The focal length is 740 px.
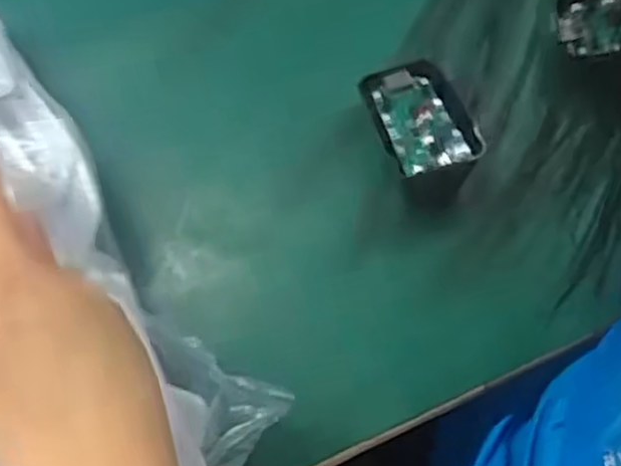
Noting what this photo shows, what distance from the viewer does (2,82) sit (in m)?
0.347

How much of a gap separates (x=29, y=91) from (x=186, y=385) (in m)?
0.151

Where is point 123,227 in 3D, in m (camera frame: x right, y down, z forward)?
(-0.092, -0.001, 0.380)

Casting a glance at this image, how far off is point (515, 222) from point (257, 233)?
0.432 feet

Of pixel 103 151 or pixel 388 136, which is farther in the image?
pixel 103 151

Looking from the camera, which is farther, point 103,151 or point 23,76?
point 103,151

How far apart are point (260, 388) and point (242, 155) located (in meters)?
0.143

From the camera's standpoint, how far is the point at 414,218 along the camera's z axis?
382 millimetres

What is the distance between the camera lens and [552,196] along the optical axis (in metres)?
0.368

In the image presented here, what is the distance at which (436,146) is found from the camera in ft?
1.146

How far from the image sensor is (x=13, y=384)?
0.225m

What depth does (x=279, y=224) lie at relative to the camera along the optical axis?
1.262 ft

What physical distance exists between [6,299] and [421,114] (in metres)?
0.212

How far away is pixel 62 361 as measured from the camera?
231mm

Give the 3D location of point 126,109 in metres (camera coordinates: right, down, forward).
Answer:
(-0.096, -0.063, 0.411)

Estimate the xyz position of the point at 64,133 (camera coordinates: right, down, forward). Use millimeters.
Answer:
(-108, -42, 344)

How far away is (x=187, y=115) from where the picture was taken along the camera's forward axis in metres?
0.407

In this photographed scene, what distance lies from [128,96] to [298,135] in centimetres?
9.3

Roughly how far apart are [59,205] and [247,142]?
10.9cm

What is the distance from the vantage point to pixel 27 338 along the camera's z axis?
0.229m
